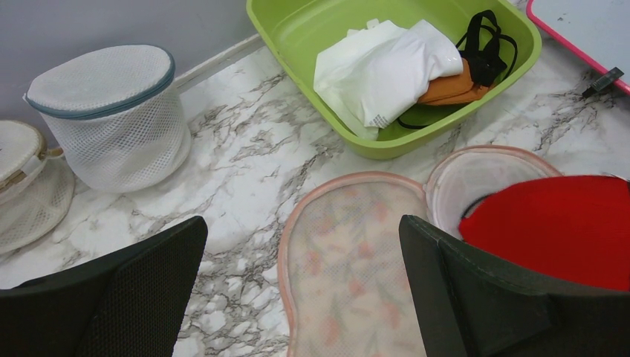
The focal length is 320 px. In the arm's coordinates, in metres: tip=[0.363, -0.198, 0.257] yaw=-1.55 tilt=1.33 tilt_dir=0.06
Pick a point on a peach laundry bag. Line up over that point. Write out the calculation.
Peach laundry bag: pixel (349, 297)
Where the gripper would land: (338, 292)
Offset right in the picture ≈ 0.012 m
Offset up in the picture ≈ -0.006 m
Picture right, in the arm's axes = (cos(yaw), sin(yaw)) = (cos(-1.55), sin(-1.55)) = (0.021, -1.000)
Picture up, in the arm's axes = (-sin(yaw), cos(yaw)) = (1.000, 0.021)
Move = offset right × picture right + offset up × picture up = 0.012 × (0.021, -1.000) + (-0.006) × (1.000, 0.021) = (-0.006, -0.012) m
Goal = tip + move = (0.363, -0.198) + (-0.006, -0.012) = (0.357, -0.210) m
Length of the move = √((-0.006)² + (-0.012)²) = 0.013 m
Lined up already (within 0.02 m)? 0.013 < 0.02, so yes
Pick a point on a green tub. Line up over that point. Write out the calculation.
Green tub: pixel (386, 146)
Where the gripper would land: (338, 292)
Offset right in the picture ≈ 0.061 m
Offset up in the picture ≈ 0.135 m
Picture right, in the arm's axes = (cos(yaw), sin(yaw)) = (cos(-1.55), sin(-1.55)) = (0.021, -1.000)
Picture up, in the arm's axes = (-sin(yaw), cos(yaw)) = (1.000, 0.021)
Move = offset right × picture right + offset up × picture up = 0.061 × (0.021, -1.000) + 0.135 × (1.000, 0.021) = (0.136, -0.058) m
Goal = tip + move = (0.363, -0.198) + (0.136, -0.058) = (0.499, -0.256) m
Length of the move = √(0.136² + (-0.058)²) = 0.148 m
Lined up already (within 0.02 m)? 0.148 ≥ 0.02, so no
